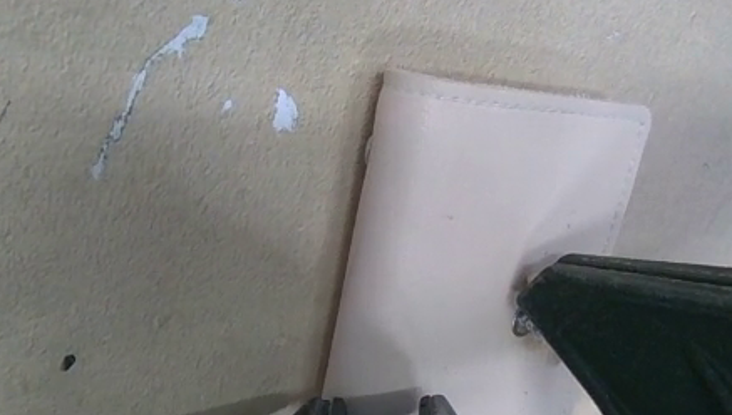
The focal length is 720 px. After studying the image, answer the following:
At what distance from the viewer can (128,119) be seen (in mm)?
116

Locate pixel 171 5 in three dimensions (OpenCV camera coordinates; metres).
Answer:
(-0.029, -0.030, 0.115)

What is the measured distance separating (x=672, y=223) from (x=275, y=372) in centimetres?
14.1

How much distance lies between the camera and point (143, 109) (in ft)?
0.39

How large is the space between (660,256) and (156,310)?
0.16 meters

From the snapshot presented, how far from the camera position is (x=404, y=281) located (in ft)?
0.50

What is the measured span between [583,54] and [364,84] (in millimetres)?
63

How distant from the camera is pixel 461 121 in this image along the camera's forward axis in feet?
0.49

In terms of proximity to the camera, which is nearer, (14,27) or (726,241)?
(14,27)

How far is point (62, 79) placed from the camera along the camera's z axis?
0.359ft

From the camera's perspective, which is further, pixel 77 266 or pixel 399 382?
pixel 399 382

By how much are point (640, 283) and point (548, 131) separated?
0.04 m

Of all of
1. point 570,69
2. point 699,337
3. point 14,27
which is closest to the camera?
point 14,27

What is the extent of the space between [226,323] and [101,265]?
0.089 feet

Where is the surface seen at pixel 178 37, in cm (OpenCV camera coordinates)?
(-2.9, -2.6, 11.7)

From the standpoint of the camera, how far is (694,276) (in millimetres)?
135

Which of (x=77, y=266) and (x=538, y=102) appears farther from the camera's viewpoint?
(x=538, y=102)

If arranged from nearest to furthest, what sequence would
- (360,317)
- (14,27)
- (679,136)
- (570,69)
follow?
(14,27), (360,317), (570,69), (679,136)

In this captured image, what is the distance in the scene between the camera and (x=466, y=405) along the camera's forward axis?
17.9 centimetres

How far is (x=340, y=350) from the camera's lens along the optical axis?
0.15m

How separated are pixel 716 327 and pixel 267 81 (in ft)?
0.30

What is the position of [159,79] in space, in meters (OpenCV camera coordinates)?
(-0.032, -0.020, 0.118)

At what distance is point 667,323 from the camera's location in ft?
0.43
